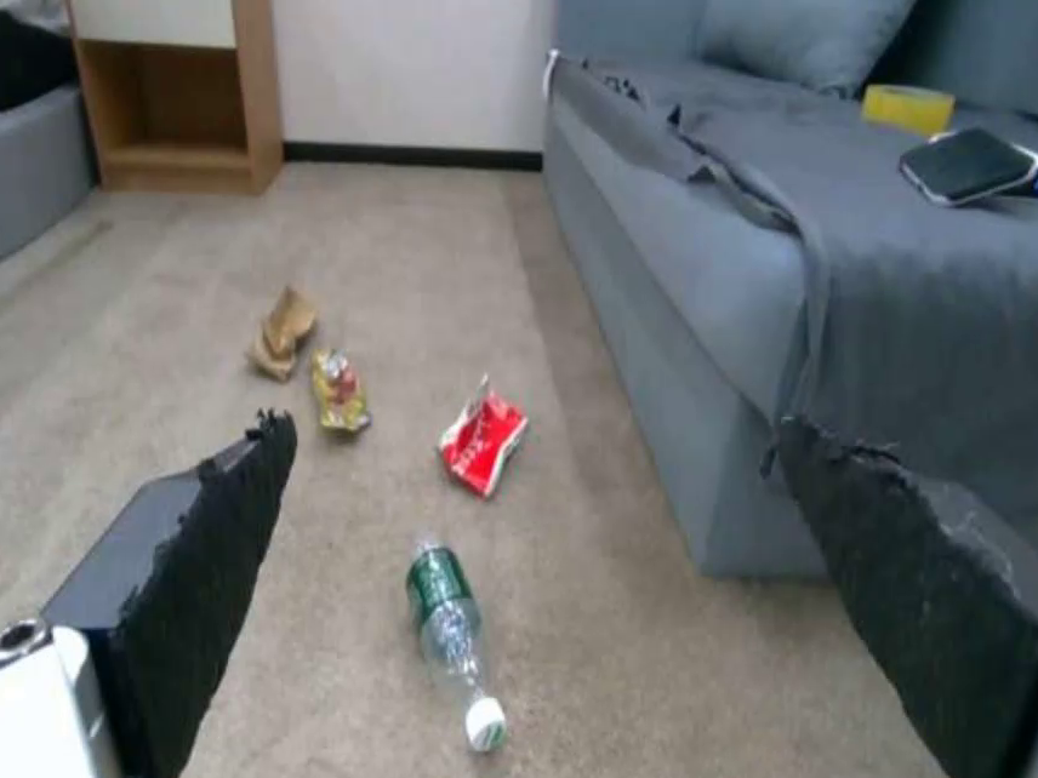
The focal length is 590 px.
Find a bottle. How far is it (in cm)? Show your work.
Position in the image: (448, 619)
Endpoints: (424, 655), (479, 637)
Apparent size = sqrt((479 - 424)**2 + (655 - 637)**2) = 58 px
True size ~ 5.3 cm
Distance = focal length * true size / apparent size = 590 * 5.3 / 58 = 53.9 cm
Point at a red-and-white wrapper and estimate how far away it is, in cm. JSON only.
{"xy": [484, 438], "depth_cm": 81.1}
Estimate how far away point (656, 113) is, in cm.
84.7
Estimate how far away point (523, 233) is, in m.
1.489
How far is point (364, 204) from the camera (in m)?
1.596
